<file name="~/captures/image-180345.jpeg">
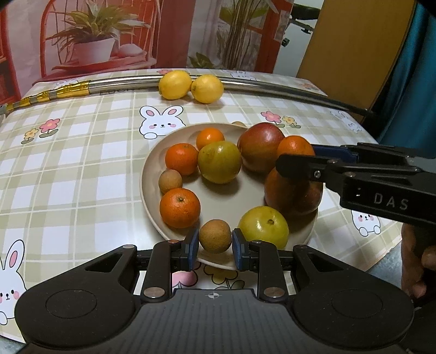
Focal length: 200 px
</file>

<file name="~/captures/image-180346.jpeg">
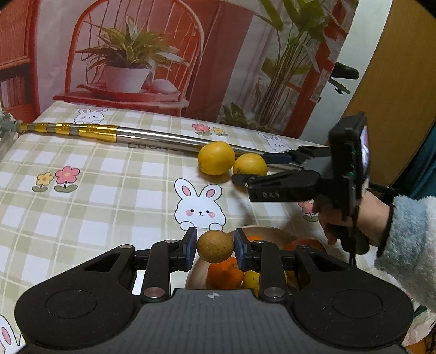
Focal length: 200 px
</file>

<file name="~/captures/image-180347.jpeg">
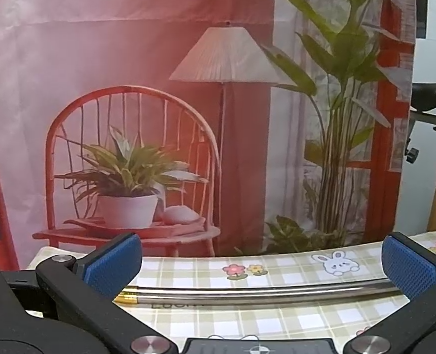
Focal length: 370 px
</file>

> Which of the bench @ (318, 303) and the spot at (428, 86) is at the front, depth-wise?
The bench @ (318, 303)
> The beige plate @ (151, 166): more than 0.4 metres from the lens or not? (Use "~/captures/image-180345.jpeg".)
No
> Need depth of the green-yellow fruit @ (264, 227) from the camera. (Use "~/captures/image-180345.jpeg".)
About 0.162 metres
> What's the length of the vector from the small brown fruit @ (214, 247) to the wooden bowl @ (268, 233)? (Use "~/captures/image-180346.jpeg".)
About 0.136 metres
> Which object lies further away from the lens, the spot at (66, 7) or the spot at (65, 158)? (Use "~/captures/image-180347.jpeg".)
The spot at (65, 158)
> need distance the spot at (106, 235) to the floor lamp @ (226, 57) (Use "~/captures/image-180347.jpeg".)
About 0.504 metres
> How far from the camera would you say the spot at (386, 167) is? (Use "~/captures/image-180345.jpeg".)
About 0.092 metres
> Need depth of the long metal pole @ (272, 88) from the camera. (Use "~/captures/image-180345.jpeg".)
About 0.421 metres
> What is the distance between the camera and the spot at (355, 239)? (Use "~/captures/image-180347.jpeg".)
About 0.970 metres
